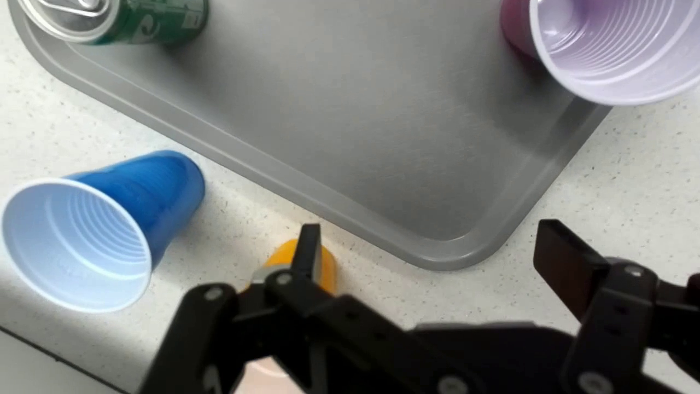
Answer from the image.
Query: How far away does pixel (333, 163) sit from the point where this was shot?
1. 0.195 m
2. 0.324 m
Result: 2. 0.324 m
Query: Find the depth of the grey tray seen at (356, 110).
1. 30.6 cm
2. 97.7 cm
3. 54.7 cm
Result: 1. 30.6 cm
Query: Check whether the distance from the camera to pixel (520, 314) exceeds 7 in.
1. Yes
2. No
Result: 1. Yes
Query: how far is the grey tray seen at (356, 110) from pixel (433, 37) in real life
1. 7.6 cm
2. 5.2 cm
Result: 1. 7.6 cm
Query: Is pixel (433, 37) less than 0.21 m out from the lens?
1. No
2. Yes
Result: 1. No
